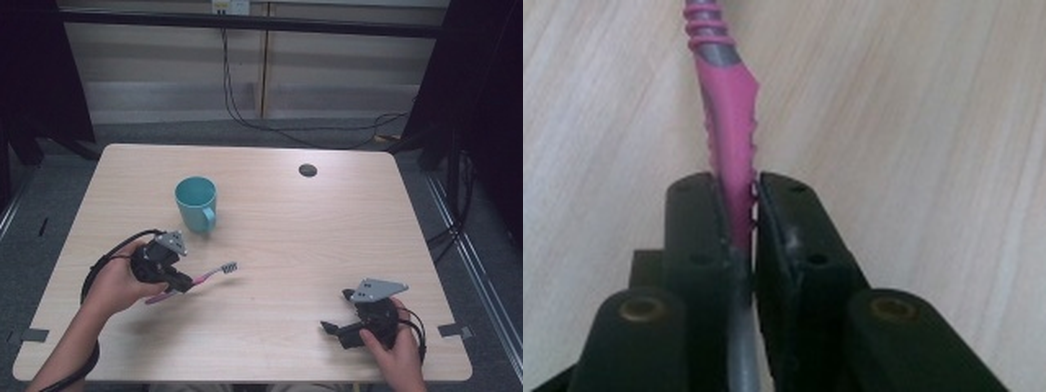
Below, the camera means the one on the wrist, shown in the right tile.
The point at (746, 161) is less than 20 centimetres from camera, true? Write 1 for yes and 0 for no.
1
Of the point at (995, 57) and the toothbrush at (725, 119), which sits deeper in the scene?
The point at (995, 57).
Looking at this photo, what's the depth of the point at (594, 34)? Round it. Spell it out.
Fourteen centimetres.
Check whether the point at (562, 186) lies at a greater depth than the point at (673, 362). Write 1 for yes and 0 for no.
1
